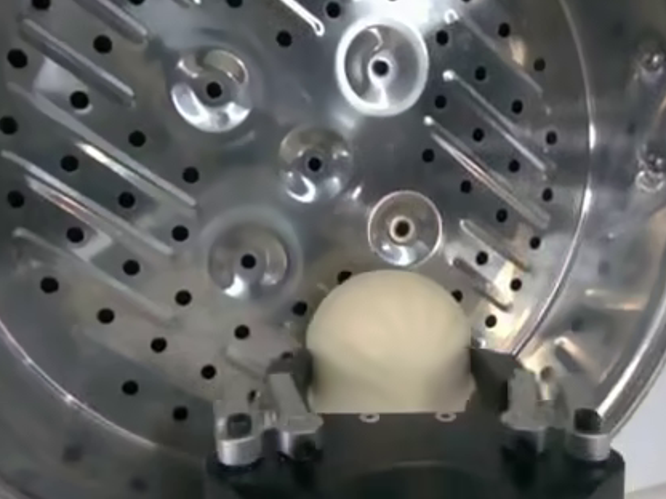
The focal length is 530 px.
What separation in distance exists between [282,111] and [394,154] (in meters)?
0.053

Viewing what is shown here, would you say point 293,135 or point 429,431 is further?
point 293,135

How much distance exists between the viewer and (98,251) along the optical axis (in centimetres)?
22.2

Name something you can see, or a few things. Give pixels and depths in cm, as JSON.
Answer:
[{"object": "baozi", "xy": [386, 344], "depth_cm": 21.9}, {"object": "tray", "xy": [255, 147], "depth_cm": 22.5}]

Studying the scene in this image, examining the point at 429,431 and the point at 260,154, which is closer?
the point at 429,431

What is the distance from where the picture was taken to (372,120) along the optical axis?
23.2 cm

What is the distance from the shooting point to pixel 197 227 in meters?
0.228

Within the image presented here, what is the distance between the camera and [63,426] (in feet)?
0.711

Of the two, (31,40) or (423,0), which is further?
(423,0)

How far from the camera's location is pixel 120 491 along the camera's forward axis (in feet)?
0.653

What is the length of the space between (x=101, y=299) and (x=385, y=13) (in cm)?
17.0

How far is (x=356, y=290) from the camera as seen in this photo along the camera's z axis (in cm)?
23.1

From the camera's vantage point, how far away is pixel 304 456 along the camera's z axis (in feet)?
0.487

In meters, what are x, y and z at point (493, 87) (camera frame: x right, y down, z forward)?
(0.076, -0.076, 0.242)

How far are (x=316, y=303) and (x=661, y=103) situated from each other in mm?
170

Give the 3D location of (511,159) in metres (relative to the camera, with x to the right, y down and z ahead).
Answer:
(0.087, -0.044, 0.250)

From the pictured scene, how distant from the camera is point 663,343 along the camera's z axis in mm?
206

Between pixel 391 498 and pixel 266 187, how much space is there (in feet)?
0.458
